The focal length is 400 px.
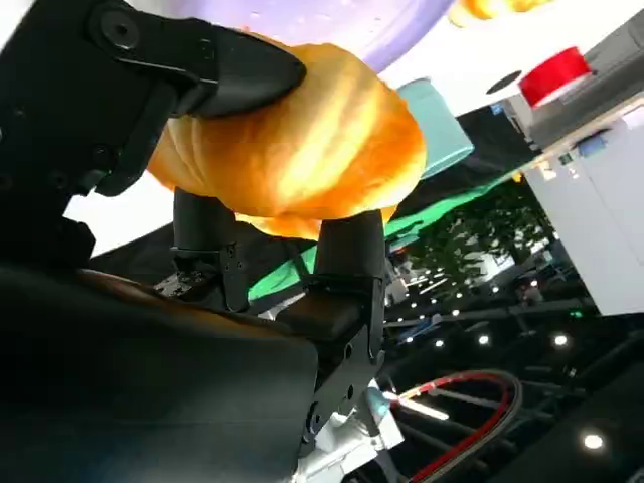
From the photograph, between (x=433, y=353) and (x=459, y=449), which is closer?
(x=459, y=449)

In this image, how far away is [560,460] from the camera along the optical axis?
288.7 centimetres

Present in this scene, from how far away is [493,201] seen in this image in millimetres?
3820

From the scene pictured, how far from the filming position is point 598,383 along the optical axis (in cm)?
356.7

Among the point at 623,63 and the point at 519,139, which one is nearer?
the point at 519,139

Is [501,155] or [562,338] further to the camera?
[562,338]

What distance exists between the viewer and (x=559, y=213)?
7.146 feet

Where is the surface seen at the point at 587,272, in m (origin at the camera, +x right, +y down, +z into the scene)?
(1.497, 0.151, 2.208)

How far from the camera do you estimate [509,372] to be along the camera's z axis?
4439 mm

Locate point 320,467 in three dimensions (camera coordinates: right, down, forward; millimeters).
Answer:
(-7, 916, 1614)

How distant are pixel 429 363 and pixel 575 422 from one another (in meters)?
2.127

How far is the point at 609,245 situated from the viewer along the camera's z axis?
80.21 inches

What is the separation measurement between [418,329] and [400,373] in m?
0.621

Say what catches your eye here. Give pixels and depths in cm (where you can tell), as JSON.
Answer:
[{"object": "plate", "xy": [333, 19], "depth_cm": 26.2}, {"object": "bread", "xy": [292, 140]}]

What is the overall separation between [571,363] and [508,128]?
3.779m

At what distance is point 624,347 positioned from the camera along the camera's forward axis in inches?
137.67

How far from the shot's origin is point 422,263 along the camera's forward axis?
4300 millimetres

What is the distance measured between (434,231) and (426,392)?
83.46 inches
